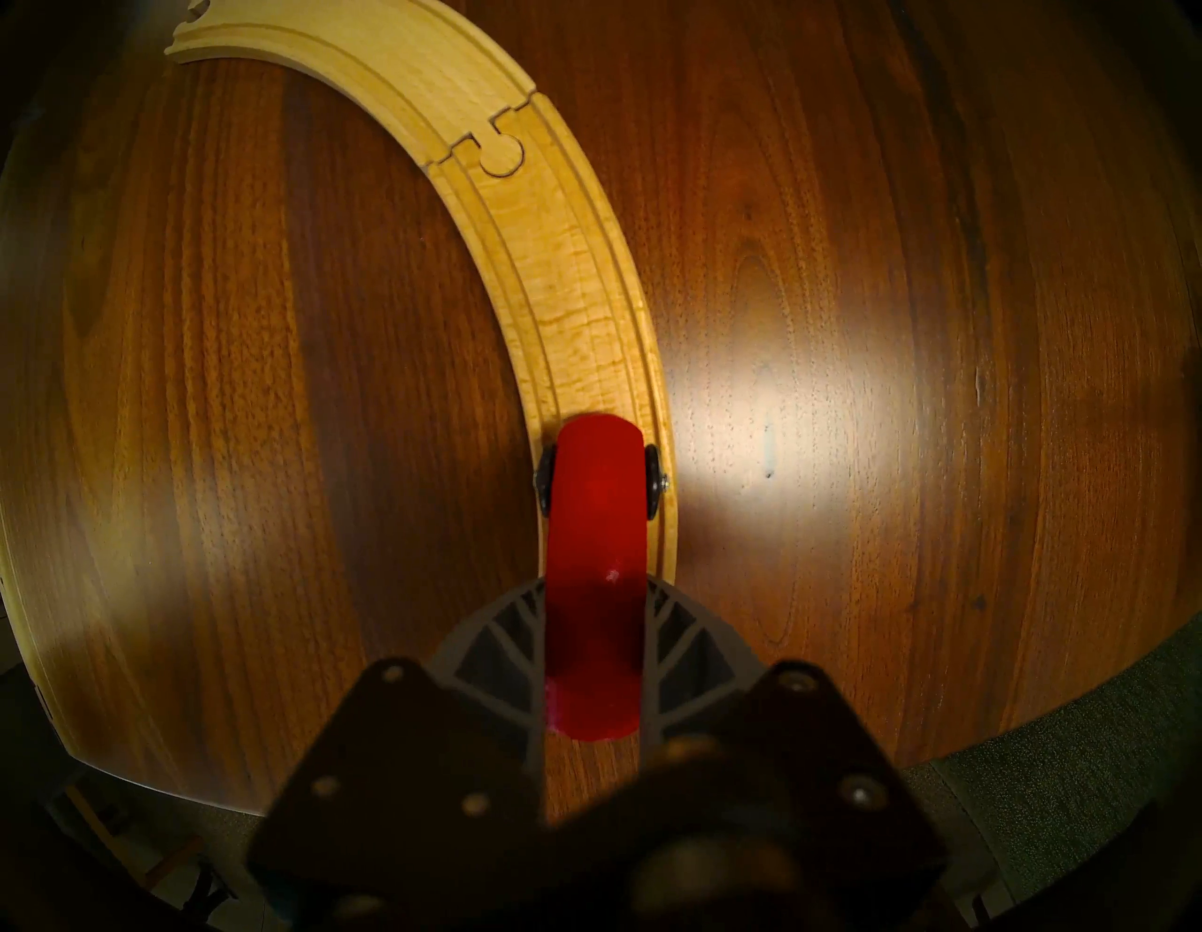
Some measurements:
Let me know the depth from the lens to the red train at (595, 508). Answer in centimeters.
10.6 centimeters

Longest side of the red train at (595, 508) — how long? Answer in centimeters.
8.2 centimeters

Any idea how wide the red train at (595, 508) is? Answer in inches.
0.9 inches

